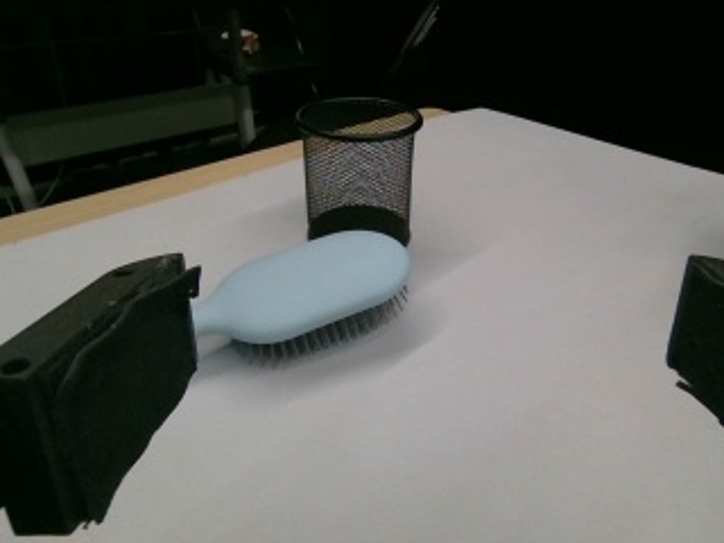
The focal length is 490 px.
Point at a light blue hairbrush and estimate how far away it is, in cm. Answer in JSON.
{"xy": [308, 297], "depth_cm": 27.0}
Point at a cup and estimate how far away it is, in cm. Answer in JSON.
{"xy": [338, 161], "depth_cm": 32.8}
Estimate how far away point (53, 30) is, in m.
1.565
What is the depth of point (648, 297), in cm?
35.1
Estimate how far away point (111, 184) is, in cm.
188.1
